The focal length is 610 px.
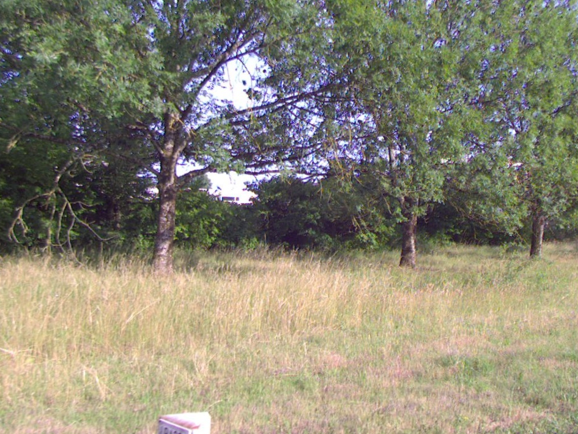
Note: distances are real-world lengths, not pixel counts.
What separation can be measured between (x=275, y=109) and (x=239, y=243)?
38.6ft

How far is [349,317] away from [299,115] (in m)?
5.90

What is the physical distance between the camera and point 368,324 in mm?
9524

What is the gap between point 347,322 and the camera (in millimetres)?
9588

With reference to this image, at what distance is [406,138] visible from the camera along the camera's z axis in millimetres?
15628

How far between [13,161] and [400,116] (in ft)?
37.6

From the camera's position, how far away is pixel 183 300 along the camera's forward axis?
30.0 feet

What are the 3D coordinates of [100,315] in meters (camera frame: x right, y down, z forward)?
(-2.55, 1.28, 8.24)

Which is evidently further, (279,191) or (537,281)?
(279,191)

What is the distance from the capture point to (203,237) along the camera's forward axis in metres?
24.4

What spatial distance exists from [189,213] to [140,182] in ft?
13.0

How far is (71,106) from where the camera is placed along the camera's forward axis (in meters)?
13.7

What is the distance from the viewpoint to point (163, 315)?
346 inches

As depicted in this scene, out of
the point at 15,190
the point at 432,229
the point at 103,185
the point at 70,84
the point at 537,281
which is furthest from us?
the point at 432,229

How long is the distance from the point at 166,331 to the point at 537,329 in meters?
5.78

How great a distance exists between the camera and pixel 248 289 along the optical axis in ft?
31.7

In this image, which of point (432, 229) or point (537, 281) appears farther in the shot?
point (432, 229)

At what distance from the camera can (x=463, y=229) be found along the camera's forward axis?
36.9 m

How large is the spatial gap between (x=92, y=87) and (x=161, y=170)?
5.94 metres

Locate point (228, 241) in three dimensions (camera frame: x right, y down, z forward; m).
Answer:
(-2.61, 1.02, 26.11)

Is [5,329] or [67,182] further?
[67,182]

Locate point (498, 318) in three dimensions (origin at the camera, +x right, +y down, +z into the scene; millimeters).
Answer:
(3777, 1756, 10846)

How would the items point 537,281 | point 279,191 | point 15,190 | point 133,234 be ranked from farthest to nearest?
point 279,191 → point 133,234 → point 15,190 → point 537,281
